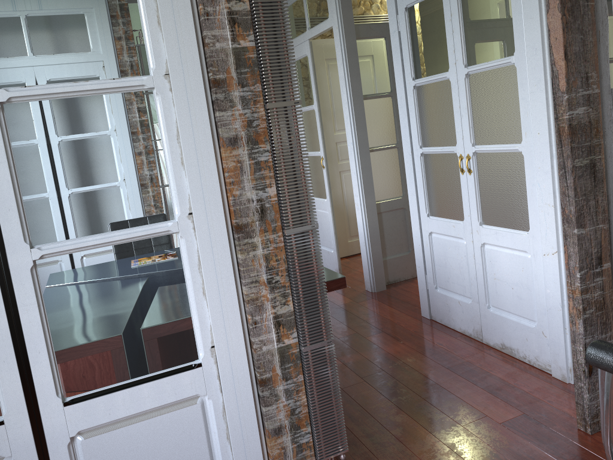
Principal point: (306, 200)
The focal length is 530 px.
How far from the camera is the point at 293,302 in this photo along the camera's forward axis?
68.6 inches

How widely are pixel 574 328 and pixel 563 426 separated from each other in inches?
18.1

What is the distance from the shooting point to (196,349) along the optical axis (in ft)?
5.45

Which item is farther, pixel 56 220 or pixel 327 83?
pixel 327 83

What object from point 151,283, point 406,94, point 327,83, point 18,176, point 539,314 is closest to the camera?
point 18,176

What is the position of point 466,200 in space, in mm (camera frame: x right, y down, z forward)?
(929, 3, 3086)

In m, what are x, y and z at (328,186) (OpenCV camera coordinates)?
(0.21, -0.13, 4.87)

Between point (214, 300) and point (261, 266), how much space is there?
18 cm

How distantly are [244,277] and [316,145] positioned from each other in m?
3.41

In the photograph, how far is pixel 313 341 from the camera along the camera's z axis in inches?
68.7

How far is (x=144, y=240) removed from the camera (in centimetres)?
158

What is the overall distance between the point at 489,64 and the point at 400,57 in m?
0.81

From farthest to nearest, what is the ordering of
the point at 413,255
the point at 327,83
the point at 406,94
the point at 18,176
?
the point at 327,83, the point at 413,255, the point at 406,94, the point at 18,176

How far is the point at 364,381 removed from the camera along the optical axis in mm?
2904

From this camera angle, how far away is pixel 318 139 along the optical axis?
16.1 ft

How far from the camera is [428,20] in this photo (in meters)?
3.13

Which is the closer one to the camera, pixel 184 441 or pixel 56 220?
pixel 56 220

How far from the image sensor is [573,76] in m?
2.01

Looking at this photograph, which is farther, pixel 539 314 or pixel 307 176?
pixel 539 314

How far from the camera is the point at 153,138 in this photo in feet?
5.14

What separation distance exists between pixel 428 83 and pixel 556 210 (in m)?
1.15

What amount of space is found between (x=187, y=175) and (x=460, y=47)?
193 cm

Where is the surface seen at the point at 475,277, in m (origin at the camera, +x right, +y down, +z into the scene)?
(1.00, 0.46, 3.13)
